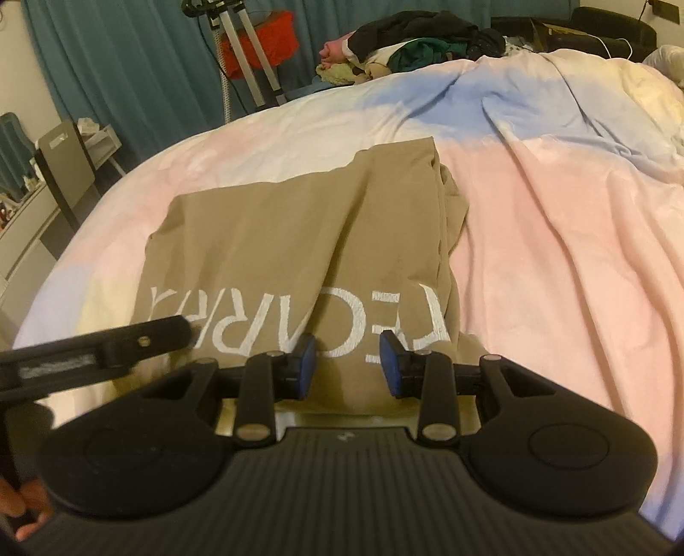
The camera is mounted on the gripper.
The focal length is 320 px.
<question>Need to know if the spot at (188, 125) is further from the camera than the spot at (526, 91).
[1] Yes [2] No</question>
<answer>[1]</answer>
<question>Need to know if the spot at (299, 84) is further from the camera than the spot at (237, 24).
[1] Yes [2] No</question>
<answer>[1]</answer>
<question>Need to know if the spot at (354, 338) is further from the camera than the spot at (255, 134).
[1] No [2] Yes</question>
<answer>[1]</answer>
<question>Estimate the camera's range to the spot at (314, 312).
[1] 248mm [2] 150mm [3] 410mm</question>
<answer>[2]</answer>
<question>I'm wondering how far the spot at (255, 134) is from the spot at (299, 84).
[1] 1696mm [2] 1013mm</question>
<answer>[2]</answer>
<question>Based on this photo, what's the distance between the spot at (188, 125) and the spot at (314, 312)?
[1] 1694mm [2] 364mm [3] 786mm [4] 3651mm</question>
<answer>[1]</answer>
